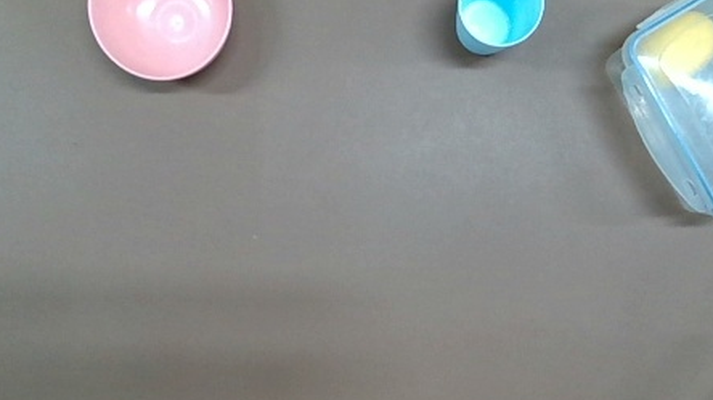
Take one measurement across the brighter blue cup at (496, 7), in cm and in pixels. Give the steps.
Actual size: about 8.2 cm
Opposite edges: (458, 7), (543, 7)
Size in the image = 543 - 458 = 85 px
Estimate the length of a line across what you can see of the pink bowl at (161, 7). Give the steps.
Actual size: about 13.1 cm
Opposite edges: (89, 5), (232, 5)
Size in the image = 232 - 89 = 143 px
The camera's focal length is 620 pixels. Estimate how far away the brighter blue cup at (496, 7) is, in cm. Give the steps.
Distance from the camera = focal length * actual size / size in the image = 620 * 8.2 / 85 = 59.8 cm
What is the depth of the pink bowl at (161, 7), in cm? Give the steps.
Distance from the camera = focal length * actual size / size in the image = 620 * 13.1 / 143 = 56.8 cm
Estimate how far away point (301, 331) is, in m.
0.652
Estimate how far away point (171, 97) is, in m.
0.629
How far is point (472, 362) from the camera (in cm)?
65.8
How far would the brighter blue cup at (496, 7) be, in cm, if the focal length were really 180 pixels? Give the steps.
Distance from the camera = focal length * actual size / size in the image = 180 * 8.2 / 85 = 17.4 cm
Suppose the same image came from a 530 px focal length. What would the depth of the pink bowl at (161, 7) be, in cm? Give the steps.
Distance from the camera = focal length * actual size / size in the image = 530 * 13.1 / 143 = 48.6 cm
